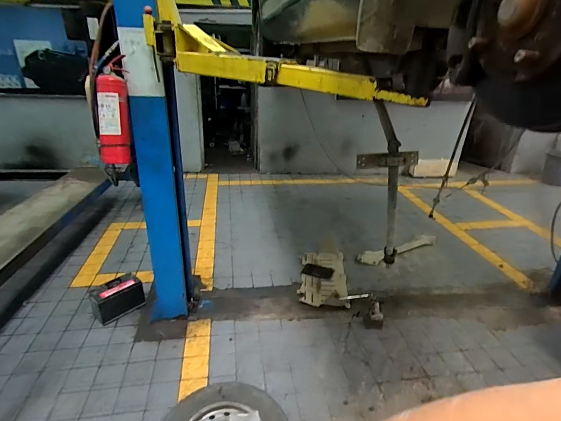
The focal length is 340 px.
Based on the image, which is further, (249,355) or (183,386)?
(249,355)

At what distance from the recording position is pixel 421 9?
67.8 cm

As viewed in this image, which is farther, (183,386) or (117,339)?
(117,339)

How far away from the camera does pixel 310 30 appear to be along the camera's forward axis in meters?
1.26

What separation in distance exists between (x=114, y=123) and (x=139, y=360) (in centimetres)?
139.4

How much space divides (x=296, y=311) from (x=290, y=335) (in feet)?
0.71

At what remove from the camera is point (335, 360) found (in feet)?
6.78

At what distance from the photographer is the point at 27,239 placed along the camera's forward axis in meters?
2.13

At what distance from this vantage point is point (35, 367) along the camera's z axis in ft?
6.43

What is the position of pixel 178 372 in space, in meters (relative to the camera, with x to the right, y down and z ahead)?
(-0.594, 0.944, 1.959)

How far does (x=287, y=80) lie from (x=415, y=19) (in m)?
0.46

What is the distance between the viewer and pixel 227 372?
1.95m

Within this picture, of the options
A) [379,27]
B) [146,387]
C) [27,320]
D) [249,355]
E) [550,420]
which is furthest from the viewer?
[27,320]

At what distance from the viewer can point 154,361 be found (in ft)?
6.65

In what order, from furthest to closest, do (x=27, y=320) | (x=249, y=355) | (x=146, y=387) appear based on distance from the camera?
(x=27, y=320)
(x=249, y=355)
(x=146, y=387)

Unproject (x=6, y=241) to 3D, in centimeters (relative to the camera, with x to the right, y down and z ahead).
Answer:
(-180.3, 20.7, 221.5)

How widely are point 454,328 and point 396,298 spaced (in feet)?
1.36

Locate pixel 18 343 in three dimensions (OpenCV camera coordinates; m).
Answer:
(-1.639, 0.832, 2.102)

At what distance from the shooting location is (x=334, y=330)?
7.424 feet

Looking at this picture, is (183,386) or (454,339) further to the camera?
(454,339)

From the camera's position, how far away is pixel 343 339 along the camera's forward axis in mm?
2202

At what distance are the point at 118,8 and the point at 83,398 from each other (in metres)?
1.98
